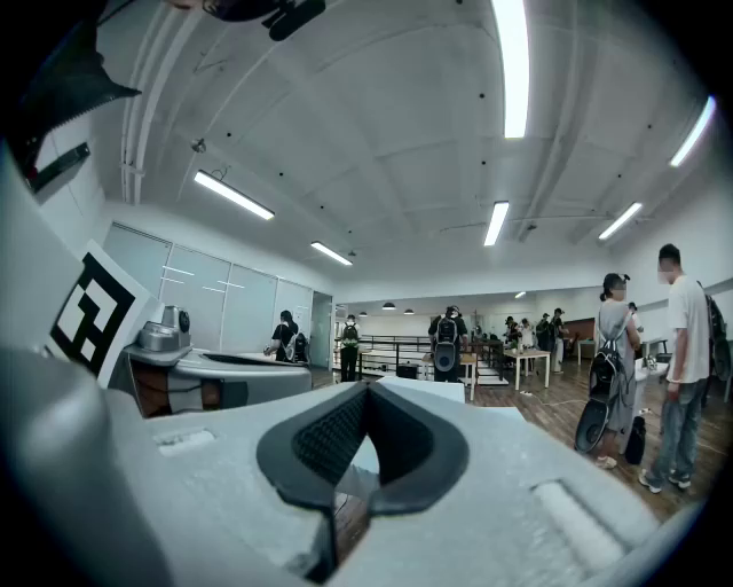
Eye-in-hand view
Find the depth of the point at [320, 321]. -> 5110mm
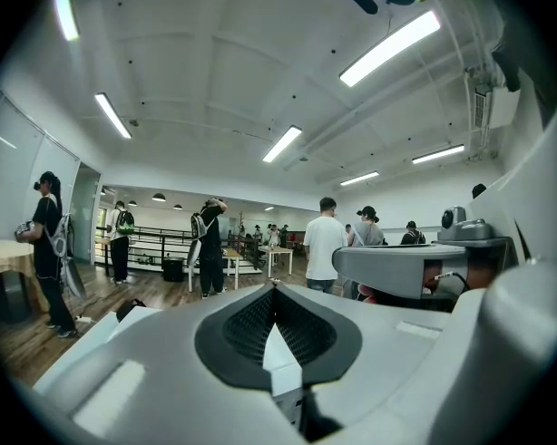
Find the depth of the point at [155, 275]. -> 2439mm
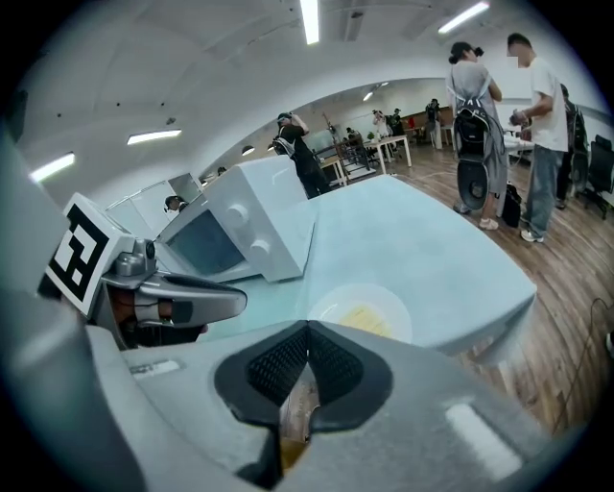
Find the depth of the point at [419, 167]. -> 2523mm
